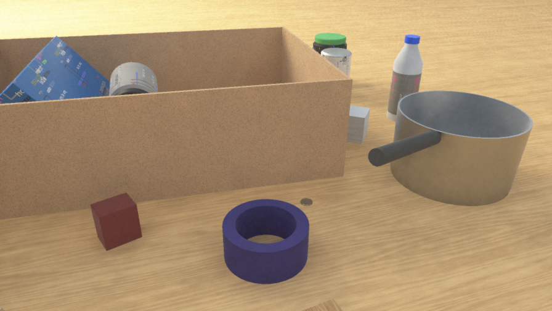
What's the camera-distance offset of the bottle @ <405, 74> beyond the spot at pixel <116, 97>?
a. 65.2 cm b. 30.8 cm
=> b
The spot at pixel <361, 29> closer than the pot @ <453, 155>?
a. No b. Yes
=> a
Which one is closer to the lens, the block @ <116, 221> or the spot at pixel <151, 60>, in this image?
a. the block @ <116, 221> b. the spot at pixel <151, 60>
=> a
Distance of the spot at pixel <304, 62> from camera < 100 cm?
a. Yes b. No
=> a
How much extra distance from the camera does the spot at pixel <68, 143> have compared with the spot at pixel <331, 303>?
a. 15.1 cm b. 9.7 cm
=> a
The spot at pixel <397, 289> is less than 80 cm from camera, true?
a. Yes b. No
=> a
